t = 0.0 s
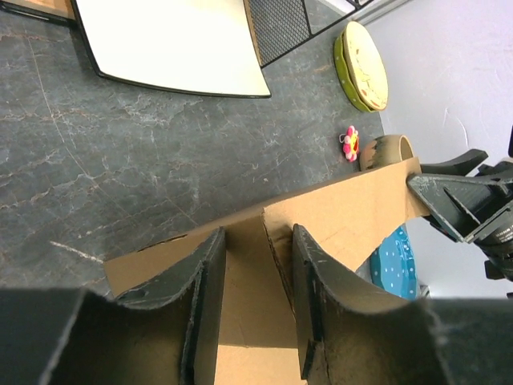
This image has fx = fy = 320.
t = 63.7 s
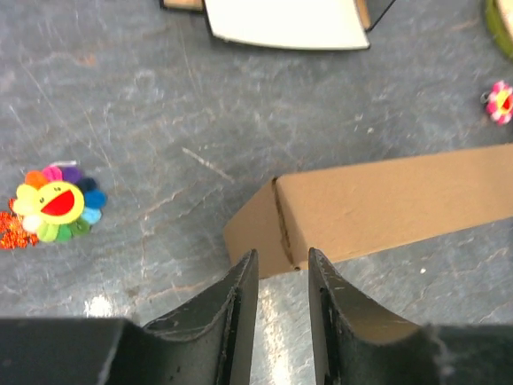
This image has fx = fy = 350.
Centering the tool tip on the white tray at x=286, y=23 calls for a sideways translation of 0.2 centimetres to the right.
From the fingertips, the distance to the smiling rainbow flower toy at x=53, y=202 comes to 27.2 centimetres.
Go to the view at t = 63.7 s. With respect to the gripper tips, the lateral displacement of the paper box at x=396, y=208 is 7.6 centimetres to the right.
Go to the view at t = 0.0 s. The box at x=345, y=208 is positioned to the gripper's right.
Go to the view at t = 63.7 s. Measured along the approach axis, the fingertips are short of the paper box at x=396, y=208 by 7.2 centimetres.
